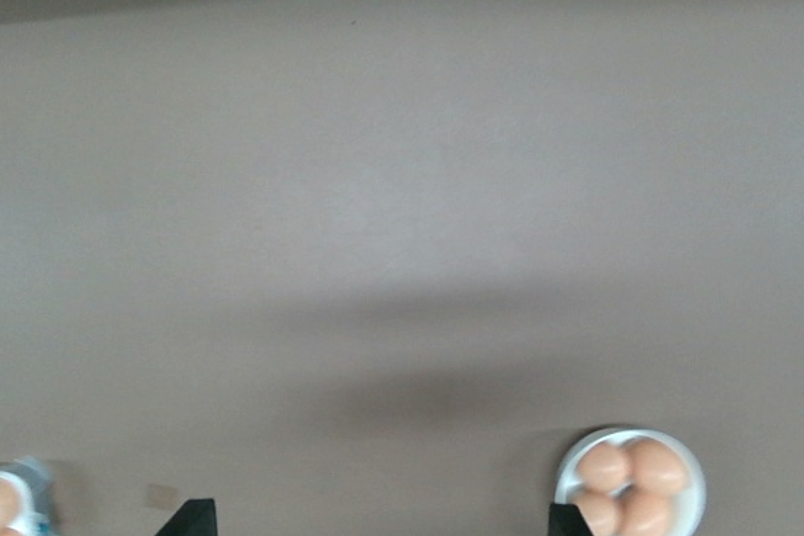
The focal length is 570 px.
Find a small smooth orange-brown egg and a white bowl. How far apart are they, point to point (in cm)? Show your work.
Small smooth orange-brown egg: pixel (603, 468), depth ≈ 45.7 cm
White bowl: pixel (691, 500), depth ≈ 47.4 cm
Difference in the image plane ≈ 8.6 cm
Depth difference = 47.4 - 45.7 = 1.7 cm
Distance = sqrt(difference in the image plane^2 + depth difference^2) = sqrt(8.6^2 + 1.7^2) = 8.8 cm
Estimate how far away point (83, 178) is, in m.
0.483
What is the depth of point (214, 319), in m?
0.496
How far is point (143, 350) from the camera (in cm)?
49.9
